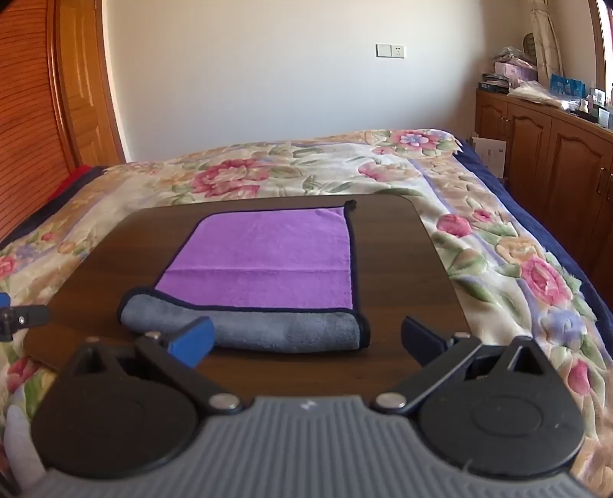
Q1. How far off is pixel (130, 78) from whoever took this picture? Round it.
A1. 140 centimeters.

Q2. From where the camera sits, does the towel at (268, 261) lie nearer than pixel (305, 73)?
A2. yes

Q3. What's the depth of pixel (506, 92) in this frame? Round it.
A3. Estimated at 108 centimeters.

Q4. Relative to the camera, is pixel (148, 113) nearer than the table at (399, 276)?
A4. no

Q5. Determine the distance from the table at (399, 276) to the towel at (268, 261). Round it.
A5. I'd say 18 centimeters.

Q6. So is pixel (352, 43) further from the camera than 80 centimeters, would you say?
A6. yes

